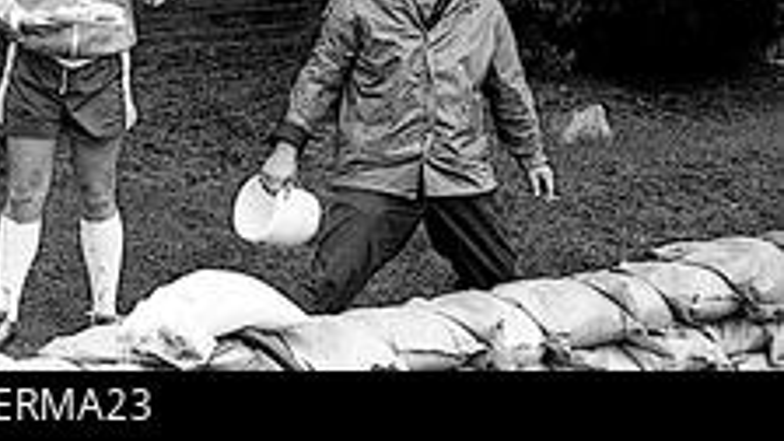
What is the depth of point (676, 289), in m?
8.047
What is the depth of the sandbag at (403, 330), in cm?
735.5
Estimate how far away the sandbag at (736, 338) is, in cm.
812.5
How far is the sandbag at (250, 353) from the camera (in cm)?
689.5
